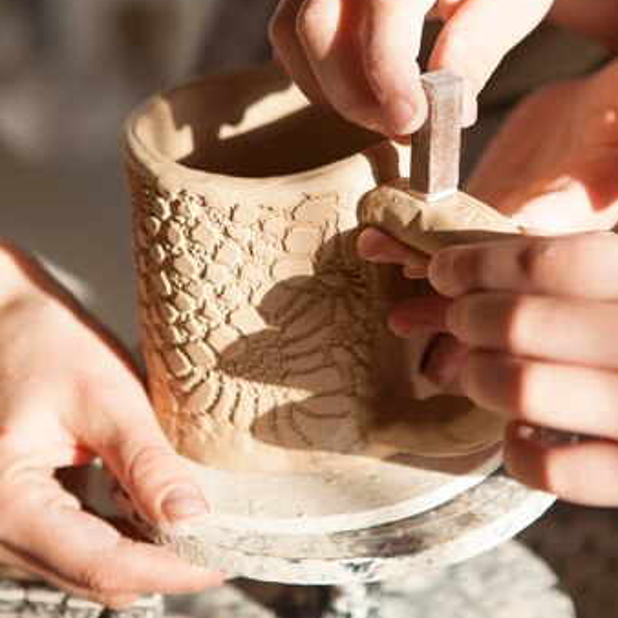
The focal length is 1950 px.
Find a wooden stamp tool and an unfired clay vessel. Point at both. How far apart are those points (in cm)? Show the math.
Wooden stamp tool: pixel (439, 138), depth ≈ 58.9 cm
Unfired clay vessel: pixel (275, 287), depth ≈ 61.7 cm
Gap in the image plane ≈ 6.9 cm
Depth gap = 61.7 − 58.9 = 2.8 cm
Total distance = √(gap in the image plane² + depth gap²) = √(6.9² + 2.8²) = 7.4 cm
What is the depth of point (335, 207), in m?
0.603
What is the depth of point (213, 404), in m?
0.644
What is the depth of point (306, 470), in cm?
65.0
